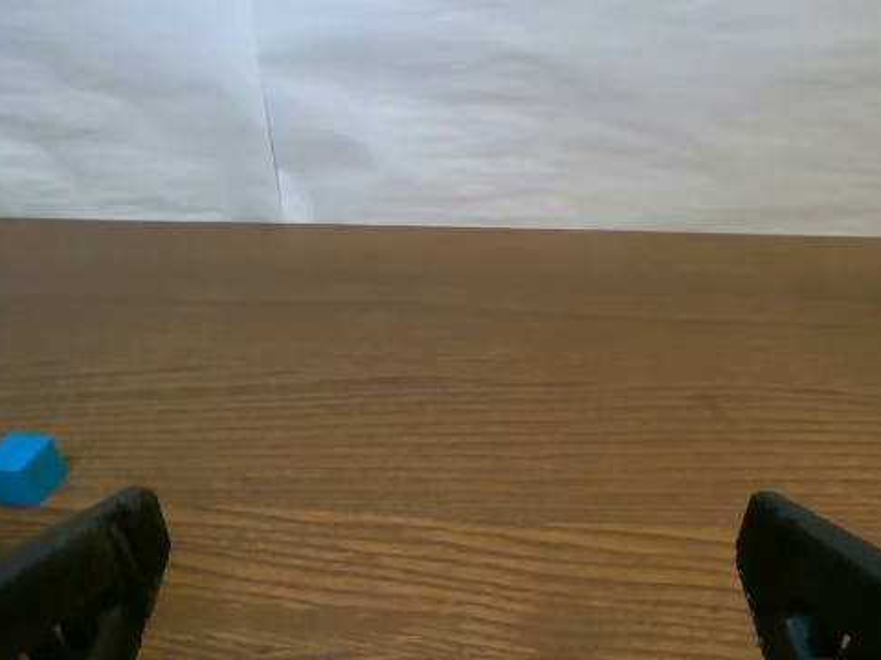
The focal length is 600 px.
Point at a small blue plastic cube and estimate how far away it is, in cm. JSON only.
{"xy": [21, 470], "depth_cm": 31.0}
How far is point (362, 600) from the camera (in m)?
0.276
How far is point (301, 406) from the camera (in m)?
0.394
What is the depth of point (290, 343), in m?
0.454
